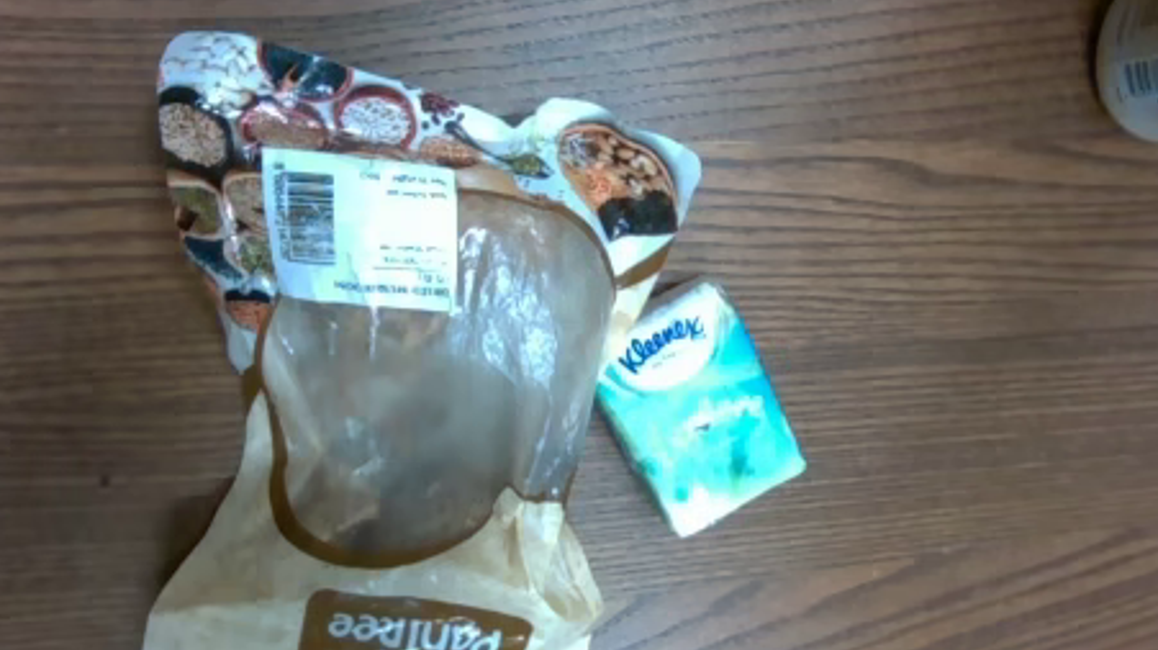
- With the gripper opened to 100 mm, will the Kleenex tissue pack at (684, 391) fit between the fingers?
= Yep
